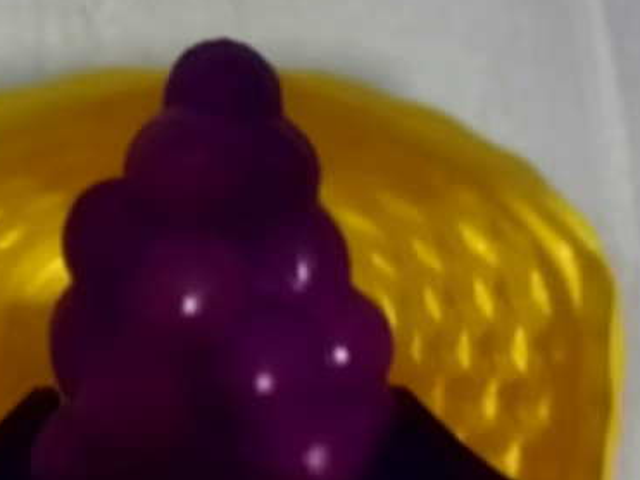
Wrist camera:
additional distance pixel (99, 18) beyond pixel (533, 446) ... 5.1 cm.
pixel (509, 328) observed depth ... 17.5 cm.
pixel (539, 349)/pixel (373, 223) closer to camera ... Pixel (539, 349).
pixel (480, 363) range from camera ... 18.4 cm.
distance from camera to pixel (392, 11) ... 24.4 cm.
